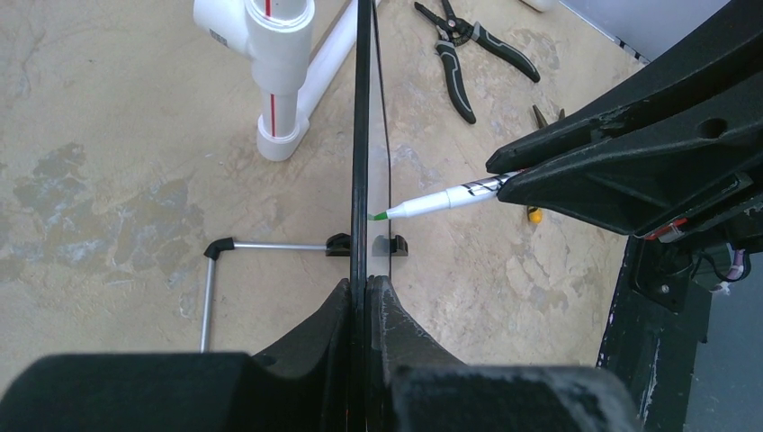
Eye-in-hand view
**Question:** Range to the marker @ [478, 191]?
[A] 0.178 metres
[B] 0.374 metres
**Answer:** A

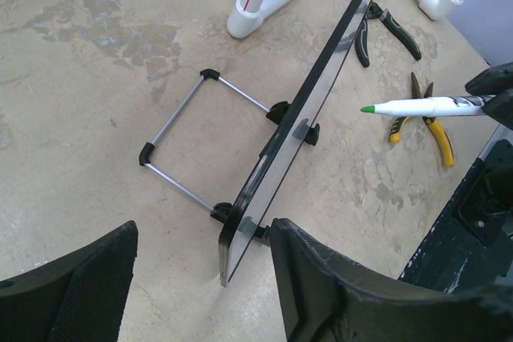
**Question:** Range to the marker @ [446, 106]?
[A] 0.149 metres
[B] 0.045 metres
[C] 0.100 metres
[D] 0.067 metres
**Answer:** A

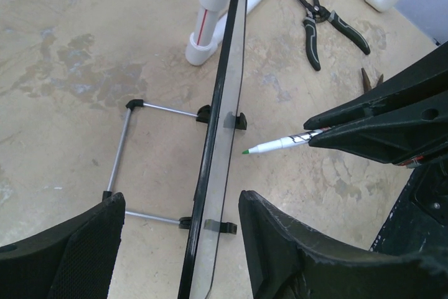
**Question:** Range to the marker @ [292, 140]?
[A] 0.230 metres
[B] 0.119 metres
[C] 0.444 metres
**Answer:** A

